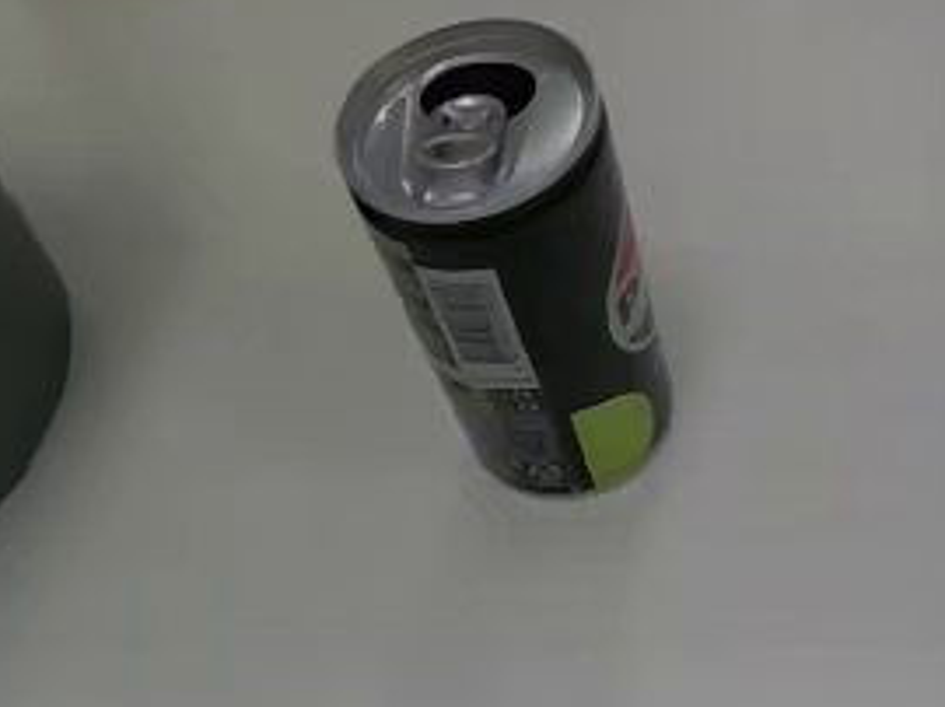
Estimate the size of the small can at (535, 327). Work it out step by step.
Real size ~ 11.0 cm
Edges: (438, 33), (589, 488)
Size in pixels = sqrt((589 - 438)**2 + (488 - 33)**2) = 479 px
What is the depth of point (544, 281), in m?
0.268
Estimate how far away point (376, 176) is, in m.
0.258
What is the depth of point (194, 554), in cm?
34.7
